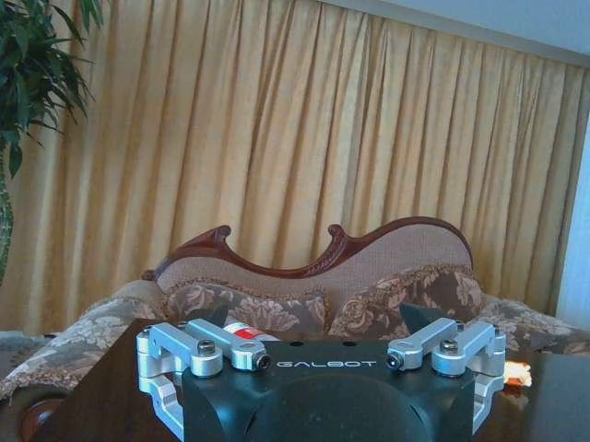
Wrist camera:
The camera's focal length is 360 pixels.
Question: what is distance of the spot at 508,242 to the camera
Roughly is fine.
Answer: It's 2.6 metres away.

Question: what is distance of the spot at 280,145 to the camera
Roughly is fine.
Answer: It's 2.3 metres away.

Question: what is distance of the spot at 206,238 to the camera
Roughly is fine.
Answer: It's 1.7 metres away.

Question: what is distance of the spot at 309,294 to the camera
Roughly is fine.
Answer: It's 1.7 metres away.

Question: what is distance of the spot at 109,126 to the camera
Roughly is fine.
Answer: It's 2.1 metres away.

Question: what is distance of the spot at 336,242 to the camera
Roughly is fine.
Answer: It's 1.9 metres away.

